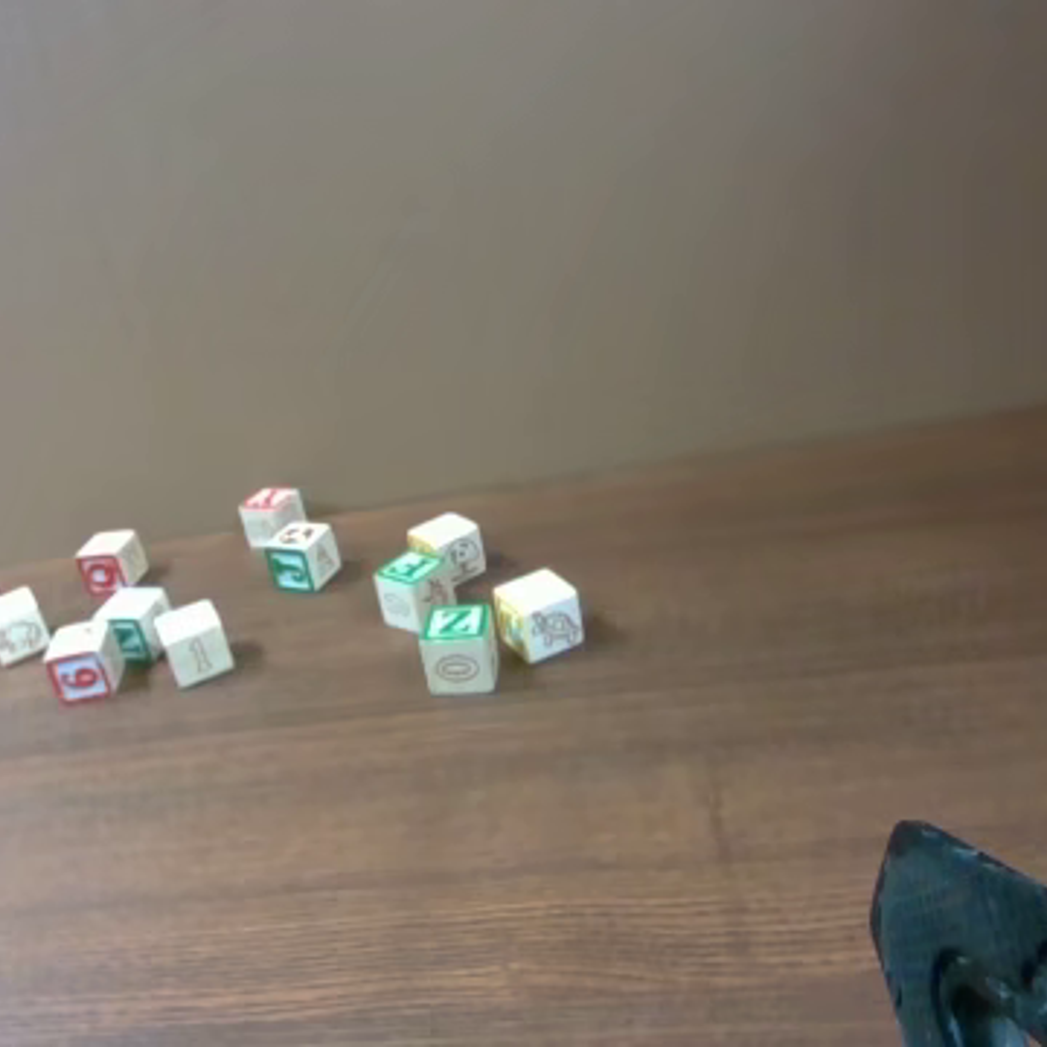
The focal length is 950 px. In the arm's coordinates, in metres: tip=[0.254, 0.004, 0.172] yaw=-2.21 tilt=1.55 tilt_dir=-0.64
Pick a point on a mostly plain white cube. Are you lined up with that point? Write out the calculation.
Mostly plain white cube: pixel (193, 638)
Going straight down, the gripper lands: below the image
Gap right in the image ≈ -0.148 m
Gap up in the image ≈ 0.333 m
Image right, in the arm's axes = (cos(yaw), sin(yaw)) = (cos(-2.21), sin(-2.21)) = (-0.597, -0.803)
Image up, in the arm's axes = (-sin(yaw), cos(yaw)) = (0.803, -0.597)
Move = gap right × image right + gap up × image up = -0.148 × (-0.597, -0.803) + 0.333 × (0.803, -0.597) = (0.356, -0.080) m
Goal = tip + move = (0.254, 0.004) + (0.356, -0.080) = (0.610, -0.076) m
Distance to move = √(0.356² + (-0.080)²) = 0.365 m
Lined up (within 0.02 m)? 0.365 ≥ 0.02, so no
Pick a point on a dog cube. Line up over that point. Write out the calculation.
Dog cube: pixel (536, 600)
Going straight down, the gripper lands: below the image
Gap right in the image ≈ 0.025 m
Gap up in the image ≈ 0.310 m
Image right, in the arm's axes = (cos(yaw), sin(yaw)) = (cos(-2.21), sin(-2.21)) = (-0.597, -0.803)
Image up, in the arm's axes = (-sin(yaw), cos(yaw)) = (0.803, -0.597)
Move = gap right × image right + gap up × image up = 0.025 × (-0.597, -0.803) + 0.310 × (0.803, -0.597) = (0.234, -0.205) m
Goal = tip + move = (0.254, 0.004) + (0.234, -0.205) = (0.488, -0.201) m
Distance to move = √(0.234² + (-0.205)²) = 0.311 m
Lined up before the move (within 0.02 m)? 0.311 ≥ 0.02, so no
